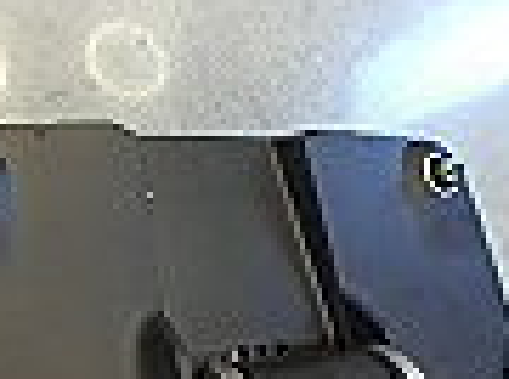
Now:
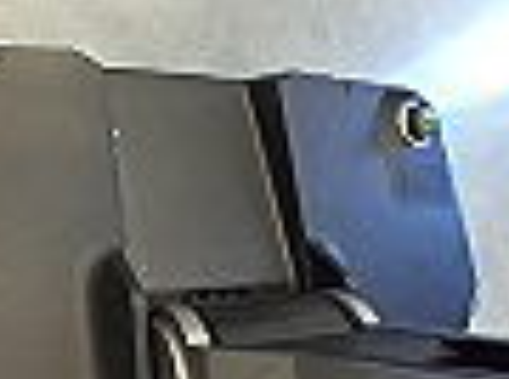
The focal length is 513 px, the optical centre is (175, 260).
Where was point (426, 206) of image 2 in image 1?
[458, 255]
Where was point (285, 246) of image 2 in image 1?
[319, 295]
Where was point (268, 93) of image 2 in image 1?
[296, 151]
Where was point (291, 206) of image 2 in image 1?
[324, 262]
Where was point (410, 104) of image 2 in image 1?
[432, 156]
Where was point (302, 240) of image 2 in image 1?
[336, 292]
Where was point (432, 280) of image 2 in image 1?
[469, 327]
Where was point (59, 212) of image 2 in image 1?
[104, 278]
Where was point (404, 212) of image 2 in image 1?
[436, 260]
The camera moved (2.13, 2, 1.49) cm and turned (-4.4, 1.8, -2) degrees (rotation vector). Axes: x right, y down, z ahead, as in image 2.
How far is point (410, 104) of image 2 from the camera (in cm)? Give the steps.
Match in image 1: (432, 156)
Lens distortion: small
Without the rotation = (432, 156) rotated by (4.4, -1.8, 2) degrees = (421, 125)
Shift in y = 125 - 104 = 21 px
Pixels from centre = 125 - 260 = -135 px
Depth = (focal length × move down - pixels from centre × move ahead) / shift = (513 × 2 - (-135) × 1.49) / 21 = (1026 - (-201.15)) / 21 = 1227.15 / 21 = 58.4 cm
